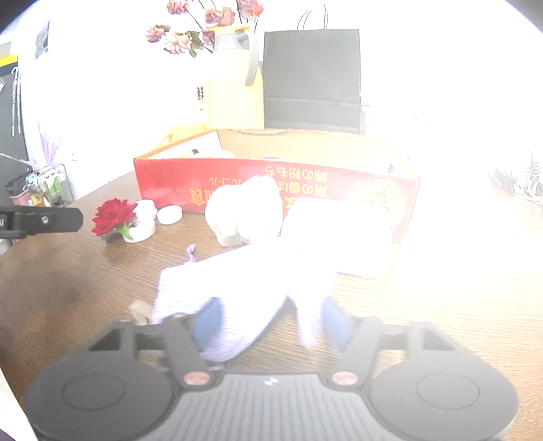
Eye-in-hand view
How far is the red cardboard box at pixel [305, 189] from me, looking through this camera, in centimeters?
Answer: 23.2 cm.
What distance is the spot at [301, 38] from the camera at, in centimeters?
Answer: 46.8 cm.
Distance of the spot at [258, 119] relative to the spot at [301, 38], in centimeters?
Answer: 25.5 cm.
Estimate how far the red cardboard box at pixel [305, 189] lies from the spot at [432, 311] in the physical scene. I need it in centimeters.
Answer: 15.5 cm.
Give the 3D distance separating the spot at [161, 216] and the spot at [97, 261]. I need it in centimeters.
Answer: 9.1 cm.
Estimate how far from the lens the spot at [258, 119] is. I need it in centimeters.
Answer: 53.0 cm.
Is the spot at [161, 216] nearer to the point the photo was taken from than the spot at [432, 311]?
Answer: No.
